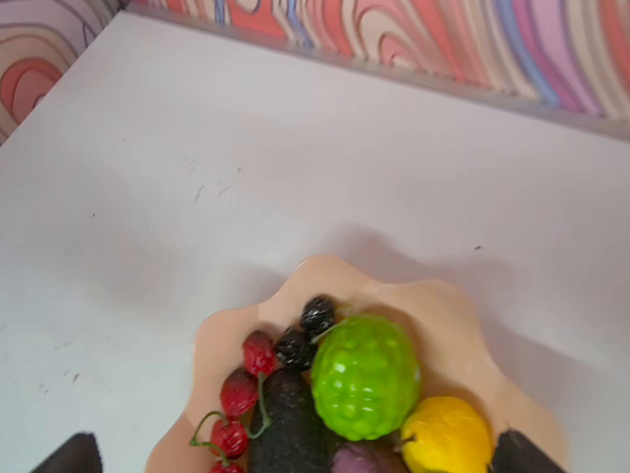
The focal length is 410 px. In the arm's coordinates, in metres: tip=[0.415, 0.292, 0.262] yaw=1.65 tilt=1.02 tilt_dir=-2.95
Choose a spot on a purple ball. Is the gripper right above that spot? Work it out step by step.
Purple ball: pixel (365, 467)
Where the gripper would land: (350, 472)
Error right in the picture: about 0.010 m
Error up in the picture: about 0.002 m
Picture right, in the arm's axes = (cos(yaw), sin(yaw)) = (cos(1.65), sin(1.65)) = (-0.079, 0.997)
Picture up, in the arm's axes = (-sin(yaw), cos(yaw)) = (-0.997, -0.079)
Move = error right * picture right + error up * picture up = 0.010 * (-0.079, 0.997) + 0.002 * (-0.997, -0.079) = (-0.003, 0.010) m
Goal = tip + move = (0.415, 0.292) + (-0.003, 0.010) = (0.412, 0.302) m
Distance to move = sqrt((-0.003)^2 + 0.010^2) = 0.010 m
Lined up (within 0.02 m)? 0.010 < 0.02, so yes
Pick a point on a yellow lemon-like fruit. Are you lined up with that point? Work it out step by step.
Yellow lemon-like fruit: pixel (447, 431)
Where the gripper would land: (350, 472)
Error right in the picture: about 0.060 m
Error up in the picture: about 0.018 m
Picture right, in the arm's axes = (cos(yaw), sin(yaw)) = (cos(1.65), sin(1.65)) = (-0.079, 0.997)
Picture up, in the arm's axes = (-sin(yaw), cos(yaw)) = (-0.997, -0.079)
Move = error right * picture right + error up * picture up = 0.060 * (-0.079, 0.997) + 0.018 * (-0.997, -0.079) = (-0.023, 0.058) m
Goal = tip + move = (0.415, 0.292) + (-0.023, 0.058) = (0.392, 0.350) m
Distance to move = sqrt((-0.023)^2 + 0.058^2) = 0.062 m
Lined up (within 0.02 m)? 0.062 >= 0.02, so no
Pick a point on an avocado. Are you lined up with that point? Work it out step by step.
Avocado: pixel (291, 449)
Where the gripper would land: (350, 472)
Error right in the picture: about -0.036 m
Error up in the picture: about 0.012 m
Picture right, in the arm's axes = (cos(yaw), sin(yaw)) = (cos(1.65), sin(1.65)) = (-0.079, 0.997)
Picture up, in the arm's axes = (-sin(yaw), cos(yaw)) = (-0.997, -0.079)
Move = error right * picture right + error up * picture up = -0.036 * (-0.079, 0.997) + 0.012 * (-0.997, -0.079) = (-0.009, -0.037) m
Goal = tip + move = (0.415, 0.292) + (-0.009, -0.037) = (0.406, 0.255) m
Distance to move = sqrt((-0.009)^2 + (-0.037)^2) = 0.038 m
Lined up (within 0.02 m)? 0.038 >= 0.02, so no
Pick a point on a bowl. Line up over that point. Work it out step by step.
Bowl: pixel (430, 309)
Where the gripper would land: (350, 472)
Error right in the picture: about 0.063 m
Error up in the picture: about 0.092 m
Picture right, in the arm's axes = (cos(yaw), sin(yaw)) = (cos(1.65), sin(1.65)) = (-0.079, 0.997)
Picture up, in the arm's axes = (-sin(yaw), cos(yaw)) = (-0.997, -0.079)
Move = error right * picture right + error up * picture up = 0.063 * (-0.079, 0.997) + 0.092 * (-0.997, -0.079) = (-0.097, 0.056) m
Goal = tip + move = (0.415, 0.292) + (-0.097, 0.056) = (0.318, 0.348) m
Distance to move = sqrt((-0.097)^2 + 0.056^2) = 0.112 m
Lined up to begin with (within 0.02 m)? 0.112 >= 0.02, so no
